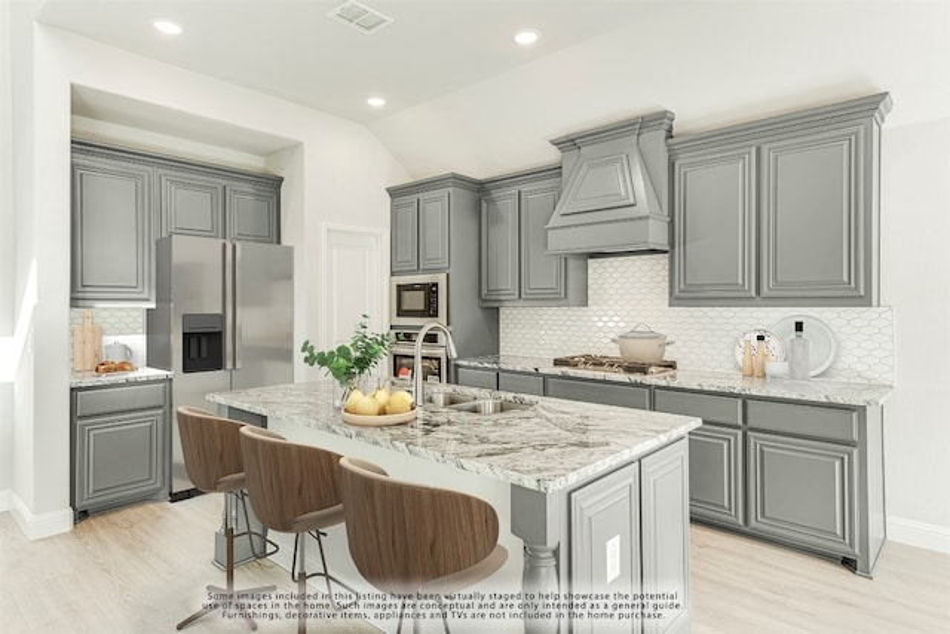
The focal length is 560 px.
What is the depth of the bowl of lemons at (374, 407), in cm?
224.1
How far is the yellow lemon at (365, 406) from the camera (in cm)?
222.1
